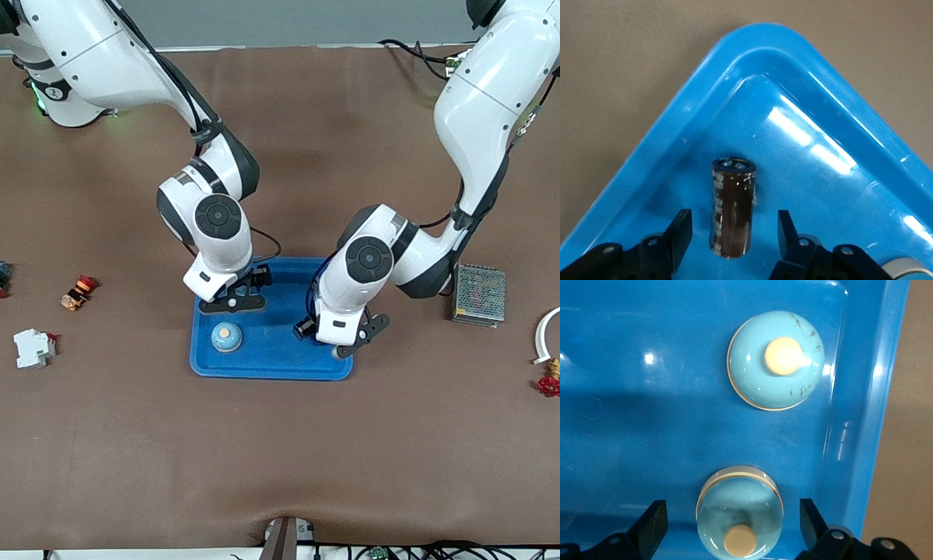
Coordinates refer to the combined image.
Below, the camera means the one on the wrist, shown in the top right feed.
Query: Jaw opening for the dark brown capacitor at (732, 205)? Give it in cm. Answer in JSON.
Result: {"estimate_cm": 2.4}
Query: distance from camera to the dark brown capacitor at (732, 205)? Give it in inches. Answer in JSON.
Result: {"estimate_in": 5.3}
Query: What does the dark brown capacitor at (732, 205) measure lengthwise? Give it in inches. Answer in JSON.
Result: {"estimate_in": 2.6}
